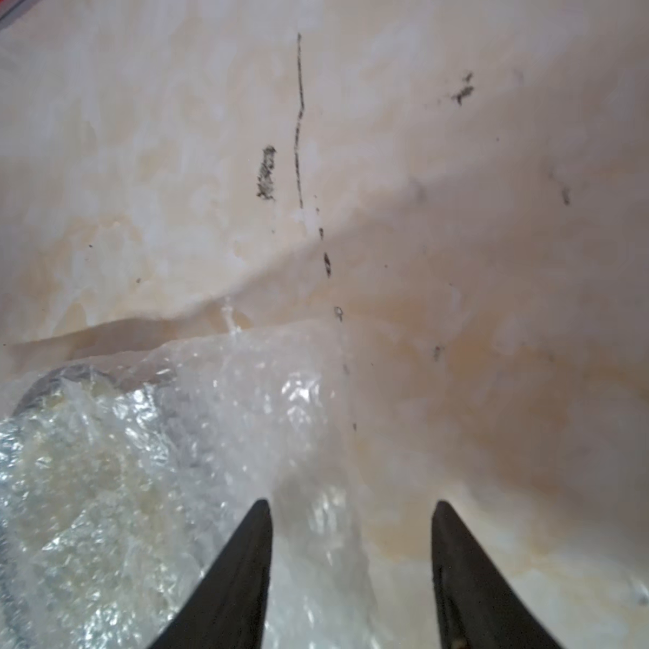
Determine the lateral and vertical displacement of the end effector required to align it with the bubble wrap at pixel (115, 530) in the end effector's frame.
left: 114 mm, down: 81 mm
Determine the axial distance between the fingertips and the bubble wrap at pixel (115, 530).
55 mm
